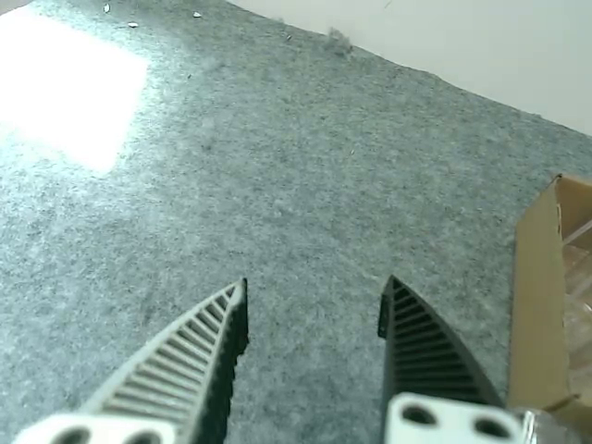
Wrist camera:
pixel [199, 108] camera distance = 29.0 centimetres
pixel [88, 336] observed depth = 19.9 centimetres
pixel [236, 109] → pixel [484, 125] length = 17.7 centimetres
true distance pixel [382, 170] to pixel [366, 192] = 2.3 centimetres
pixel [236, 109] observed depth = 29.2 centimetres
